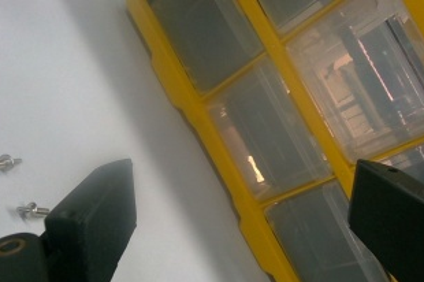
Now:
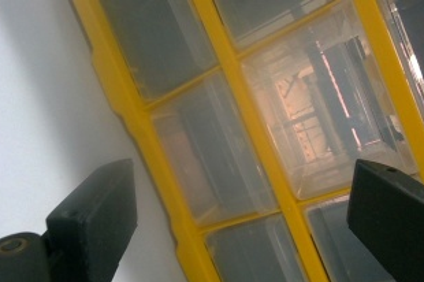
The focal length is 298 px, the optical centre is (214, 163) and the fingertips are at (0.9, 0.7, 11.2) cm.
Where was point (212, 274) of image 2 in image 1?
[275, 244]
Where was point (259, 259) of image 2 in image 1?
[319, 225]
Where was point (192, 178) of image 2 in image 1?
[249, 158]
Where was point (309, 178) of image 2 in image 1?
[359, 148]
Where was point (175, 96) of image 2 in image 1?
[228, 85]
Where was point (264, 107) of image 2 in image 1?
[311, 86]
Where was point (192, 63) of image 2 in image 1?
[240, 52]
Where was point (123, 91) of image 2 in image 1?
[181, 87]
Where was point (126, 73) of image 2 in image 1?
[182, 71]
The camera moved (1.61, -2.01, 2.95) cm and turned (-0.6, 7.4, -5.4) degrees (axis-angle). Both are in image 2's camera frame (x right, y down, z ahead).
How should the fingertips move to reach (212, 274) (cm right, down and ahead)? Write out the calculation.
In image 1: (275, 244)
Lens distortion: small
With the camera's turn undone = (275, 244) rotated by (0.6, -7.4, 5.4) degrees = (228, 243)
Disparity in y = 243 - 274 = -31 px
Pixels from centre = 243 - 163 = 80 px
Depth = (focal length * move down - pixels from centre * move ahead) / disparity = (298 * (-2.01) - 80 * 2.95) / (-31) = (-598.98 - 236) / (-31) = -834.98 / (-31) = 26.9 cm
Right of the camera = (x - centre x) * depth / focal length = (212 - 214) * 26.9 / 298 = -0.2 cm
Down from the camera = (y - centre y) * depth / focal length = (274 - 163) * 26.9 / 298 = 10.0 cm
From the fingertips = (right, down, depth) - fingertips = (-0.2, 10.0, 26.9) - (0.9, 0.7, 11.2) = (-1.1, 9.3, 15.7) cm
Between the fingers? no
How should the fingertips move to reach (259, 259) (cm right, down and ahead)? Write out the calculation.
In image 1: (319, 225)
Lens distortion: small
With the camera's turn undone = (319, 225) rotated by (0.6, -7.4, 5.4) degrees = (271, 227)
Disparity in y = 227 - 259 = -32 px
Pixels from centre = 227 - 163 = 64 px
Depth = (focal length * move down - pixels from centre * move ahead) / disparity = (298 * (-2.01) - 64 * 2.95) / (-32) = (-598.98 - 188.8) / (-32) = -787.78 / (-32) = 24.6 cm
Right of the camera = (x - centre x) * depth / focal length = (259 - 214) * 24.6 / 298 = 3.7 cm
Down from the camera = (y - centre y) * depth / focal length = (259 - 163) * 24.6 / 298 = 7.9 cm
From the fingertips = (right, down, depth) - fingertips = (3.7, 7.9, 24.6) - (0.9, 0.7, 11.2) = (2.8, 7.2, 13.4) cm
Between the fingers? no
